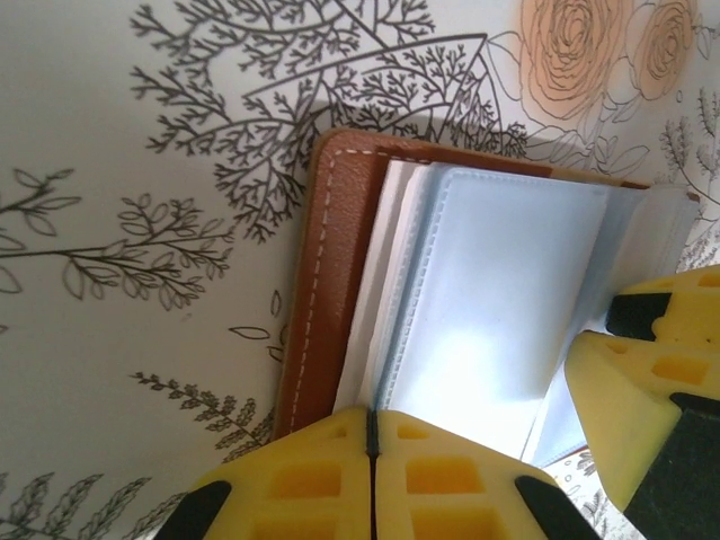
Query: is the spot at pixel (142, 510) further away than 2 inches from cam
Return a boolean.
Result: True
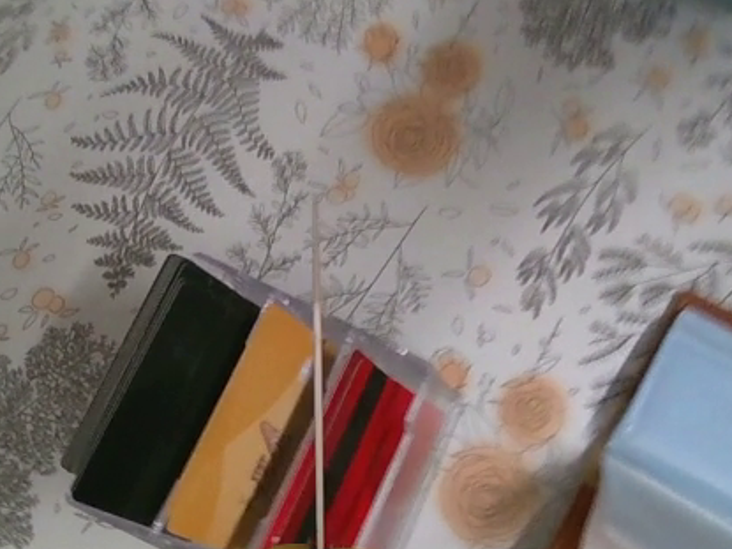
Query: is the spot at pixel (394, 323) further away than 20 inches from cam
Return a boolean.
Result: False
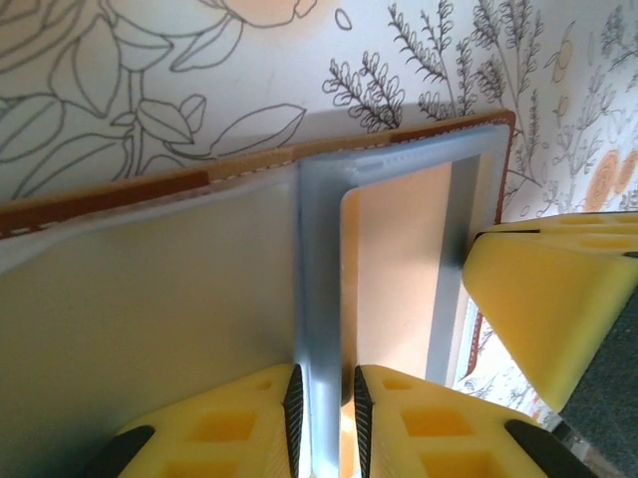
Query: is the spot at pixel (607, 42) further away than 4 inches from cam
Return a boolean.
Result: True
